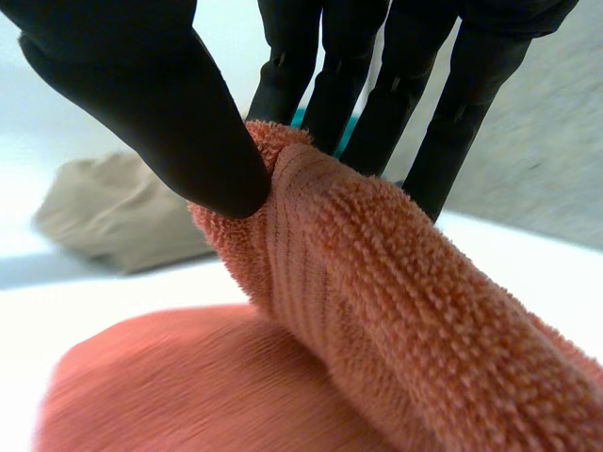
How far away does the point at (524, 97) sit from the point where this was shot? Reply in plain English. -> The point at (524, 97) sits about 54.9 cm away.
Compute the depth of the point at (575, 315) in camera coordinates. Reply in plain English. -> Estimated at 29.1 cm.
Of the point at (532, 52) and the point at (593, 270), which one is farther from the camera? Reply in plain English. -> It's the point at (532, 52).
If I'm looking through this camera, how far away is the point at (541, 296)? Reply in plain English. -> Roughly 32.3 cm.
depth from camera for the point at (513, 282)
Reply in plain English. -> Around 34.9 cm.
